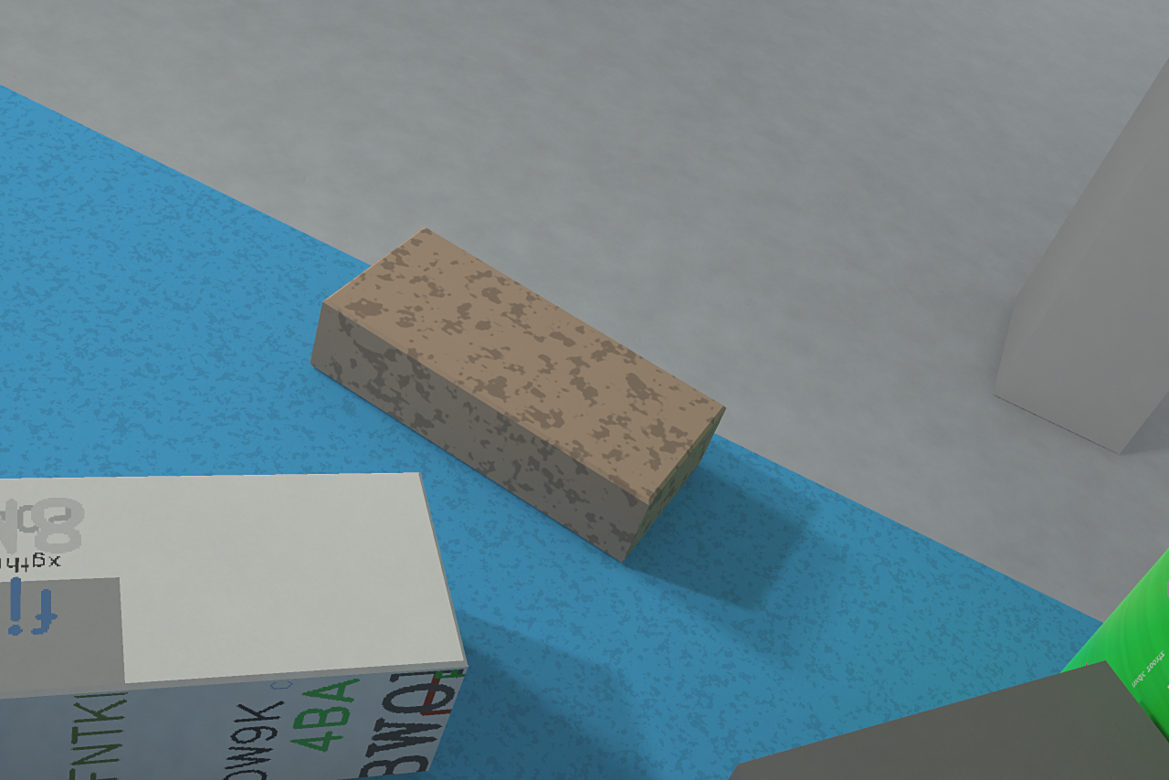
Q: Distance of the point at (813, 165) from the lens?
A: About 219 cm.
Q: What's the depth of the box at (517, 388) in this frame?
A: About 32 cm.
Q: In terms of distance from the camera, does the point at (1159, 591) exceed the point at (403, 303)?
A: Nope.
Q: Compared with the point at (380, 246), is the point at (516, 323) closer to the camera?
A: Yep.
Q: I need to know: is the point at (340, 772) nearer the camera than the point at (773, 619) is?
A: Yep.
